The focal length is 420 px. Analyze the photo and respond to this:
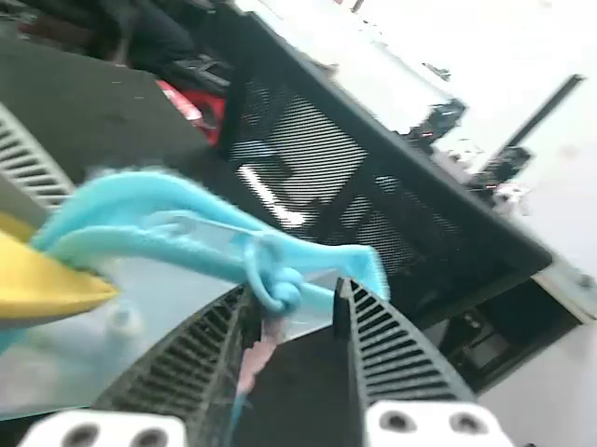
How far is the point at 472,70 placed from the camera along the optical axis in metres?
1.85

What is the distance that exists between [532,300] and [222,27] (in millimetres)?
1739

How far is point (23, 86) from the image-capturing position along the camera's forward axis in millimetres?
461

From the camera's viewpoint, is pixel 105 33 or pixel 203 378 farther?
pixel 105 33

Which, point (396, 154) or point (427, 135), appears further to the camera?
point (427, 135)

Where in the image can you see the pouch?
(141,200)

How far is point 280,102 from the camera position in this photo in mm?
522

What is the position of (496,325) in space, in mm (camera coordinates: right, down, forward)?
(650, 346, 1435)

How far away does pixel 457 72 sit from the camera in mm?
1890

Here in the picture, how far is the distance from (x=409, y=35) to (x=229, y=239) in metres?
2.16

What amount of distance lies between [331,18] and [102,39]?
1.12 meters

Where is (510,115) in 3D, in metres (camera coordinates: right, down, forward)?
(0.851, -0.448, 1.751)

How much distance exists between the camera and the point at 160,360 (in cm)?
9.1

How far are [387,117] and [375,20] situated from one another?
50.8 cm

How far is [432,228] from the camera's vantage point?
464 mm

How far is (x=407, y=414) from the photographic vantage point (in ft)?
0.26

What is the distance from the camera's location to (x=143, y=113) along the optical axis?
1.864 ft

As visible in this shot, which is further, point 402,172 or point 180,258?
point 402,172
